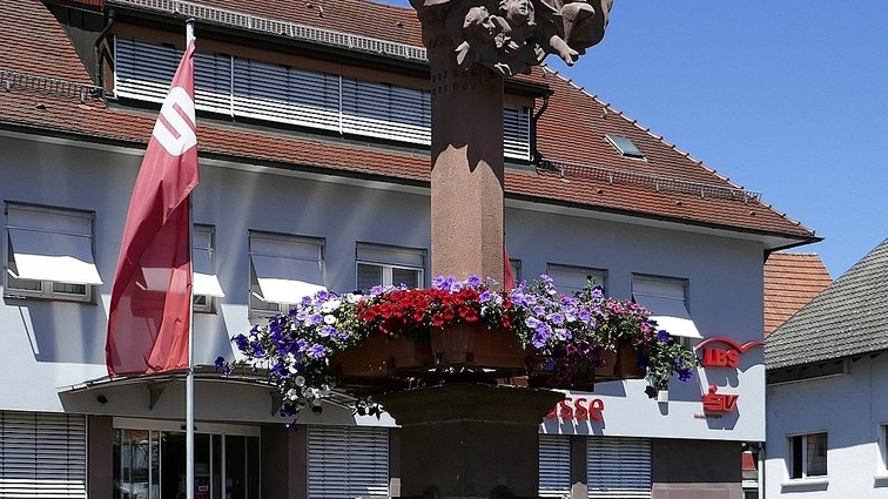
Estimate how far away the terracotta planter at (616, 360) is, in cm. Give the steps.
Endpoints: (595, 372), (642, 372)
Actual size ≈ 24.8 cm
Size in the image = 642 - 595 = 47 px
Focal length ≈ 1660 px
Distance from the camera = focal length · actual size / size in the image = 1660 · 24.8 / 47 = 875.9 cm
